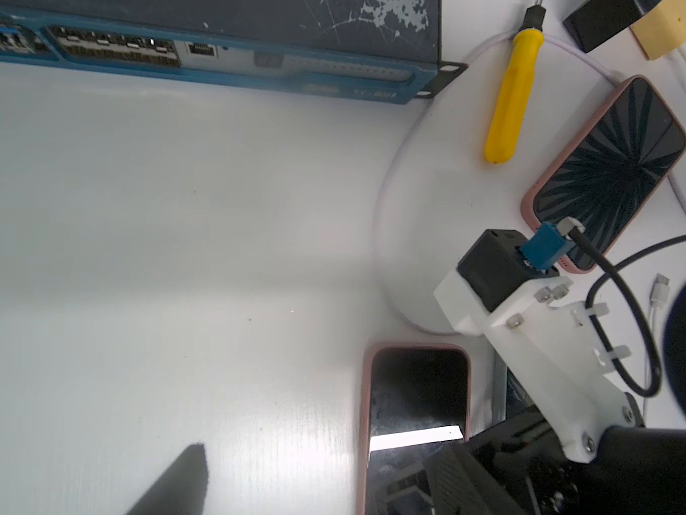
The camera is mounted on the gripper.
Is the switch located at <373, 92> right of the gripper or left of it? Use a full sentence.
To grasp the switch located at <373, 92>, the jaws have to slide right.
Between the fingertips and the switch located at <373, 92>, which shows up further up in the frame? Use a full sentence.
In the frame, the switch located at <373, 92> appears further up.
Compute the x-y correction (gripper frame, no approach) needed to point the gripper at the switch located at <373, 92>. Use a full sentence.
It's 3.4cm to the right and 8.2cm up in the gripper's frame.
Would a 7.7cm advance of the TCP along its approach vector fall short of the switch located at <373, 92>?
Yes.
